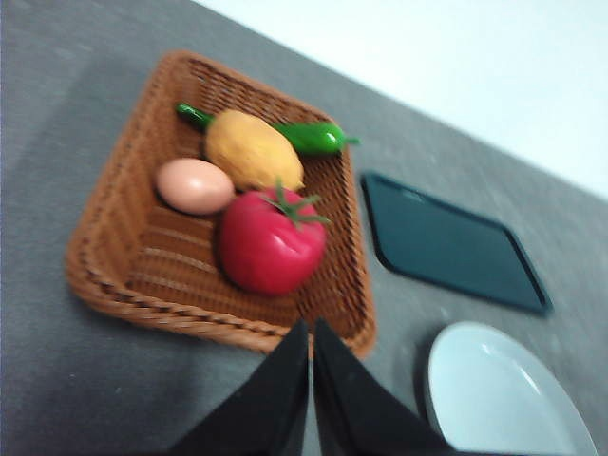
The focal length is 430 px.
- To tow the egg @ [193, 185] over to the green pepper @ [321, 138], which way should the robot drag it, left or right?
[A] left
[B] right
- [B]
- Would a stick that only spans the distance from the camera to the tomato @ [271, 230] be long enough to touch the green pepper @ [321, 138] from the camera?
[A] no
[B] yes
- [A]
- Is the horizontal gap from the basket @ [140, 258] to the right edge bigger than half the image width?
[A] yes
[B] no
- [A]
